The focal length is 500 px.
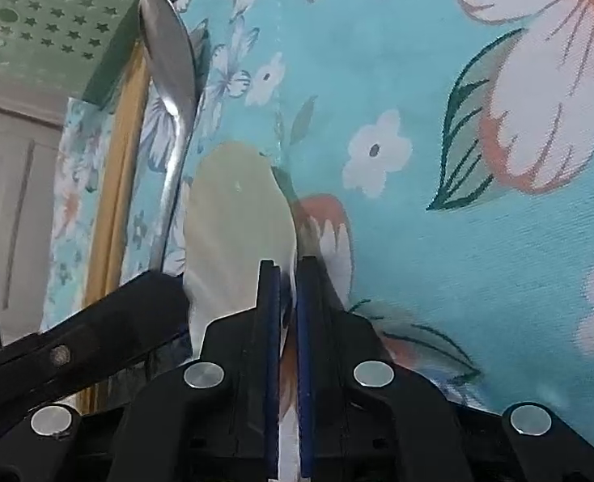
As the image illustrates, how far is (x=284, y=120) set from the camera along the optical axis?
5.17 inches

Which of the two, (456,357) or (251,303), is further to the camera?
(251,303)

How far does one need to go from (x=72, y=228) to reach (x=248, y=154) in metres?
0.274

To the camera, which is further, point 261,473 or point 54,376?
point 54,376

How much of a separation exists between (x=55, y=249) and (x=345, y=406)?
1.247ft

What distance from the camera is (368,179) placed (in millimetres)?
100

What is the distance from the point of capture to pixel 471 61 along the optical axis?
8.1cm

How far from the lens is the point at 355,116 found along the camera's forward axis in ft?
0.349

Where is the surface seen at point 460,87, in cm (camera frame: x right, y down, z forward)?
(2.9, -2.7, 8.3)

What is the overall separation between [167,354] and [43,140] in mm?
1795

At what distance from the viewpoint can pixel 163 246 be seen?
0.195m

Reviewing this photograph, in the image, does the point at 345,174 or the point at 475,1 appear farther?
the point at 345,174

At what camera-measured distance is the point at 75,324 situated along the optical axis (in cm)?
13.0

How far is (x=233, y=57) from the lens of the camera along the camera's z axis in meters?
0.171

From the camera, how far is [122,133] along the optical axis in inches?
10.65

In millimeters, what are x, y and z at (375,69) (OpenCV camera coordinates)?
(17, -37, 103)

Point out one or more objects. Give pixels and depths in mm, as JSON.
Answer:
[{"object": "pale spoon", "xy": [238, 223], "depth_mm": 139}]

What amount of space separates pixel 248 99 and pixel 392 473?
4.69 inches
